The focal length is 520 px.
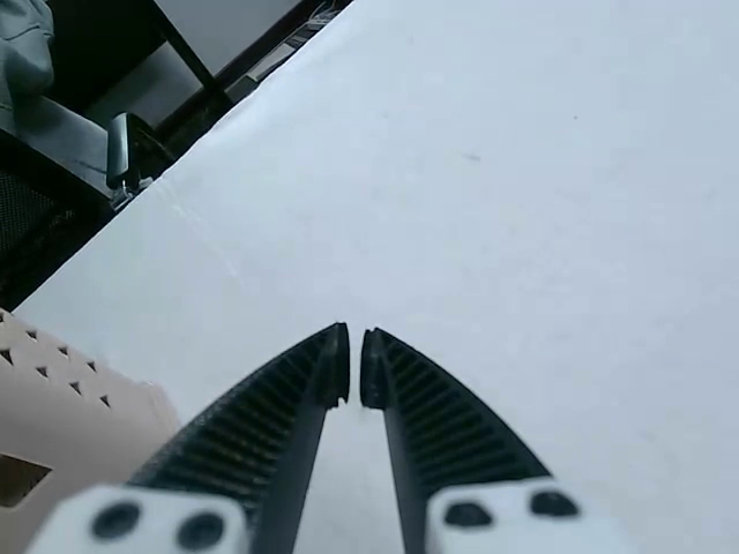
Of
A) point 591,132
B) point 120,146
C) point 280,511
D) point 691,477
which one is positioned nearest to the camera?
point 280,511

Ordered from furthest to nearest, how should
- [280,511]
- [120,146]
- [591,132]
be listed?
[120,146] → [591,132] → [280,511]

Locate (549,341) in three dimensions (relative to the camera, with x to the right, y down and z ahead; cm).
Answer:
(6.7, 2.5, 20.8)

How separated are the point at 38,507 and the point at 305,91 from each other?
12.25 inches

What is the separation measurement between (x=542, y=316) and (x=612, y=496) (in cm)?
7.2

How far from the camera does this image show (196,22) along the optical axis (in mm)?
1924

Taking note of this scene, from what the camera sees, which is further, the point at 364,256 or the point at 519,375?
the point at 364,256

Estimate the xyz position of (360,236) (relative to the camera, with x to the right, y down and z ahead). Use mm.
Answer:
(-11, -23, 285)

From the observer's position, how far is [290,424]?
3.93 inches

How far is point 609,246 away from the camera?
0.220 m

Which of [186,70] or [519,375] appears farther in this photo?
[186,70]

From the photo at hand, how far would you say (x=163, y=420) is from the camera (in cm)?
25.7

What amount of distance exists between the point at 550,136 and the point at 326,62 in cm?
21.3

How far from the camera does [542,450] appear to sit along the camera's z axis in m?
0.187

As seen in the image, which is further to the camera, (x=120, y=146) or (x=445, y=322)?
(x=120, y=146)

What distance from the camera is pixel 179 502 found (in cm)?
7.7

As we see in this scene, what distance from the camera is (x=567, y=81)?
0.934 feet

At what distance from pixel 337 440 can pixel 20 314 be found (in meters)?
0.309

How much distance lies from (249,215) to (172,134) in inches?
66.63

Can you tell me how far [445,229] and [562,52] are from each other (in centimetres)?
13.2

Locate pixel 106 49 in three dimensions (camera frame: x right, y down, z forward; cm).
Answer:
(-79.4, -66.2, 151.2)

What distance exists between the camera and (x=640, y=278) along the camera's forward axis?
0.679 ft

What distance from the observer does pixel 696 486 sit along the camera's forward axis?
0.163 metres
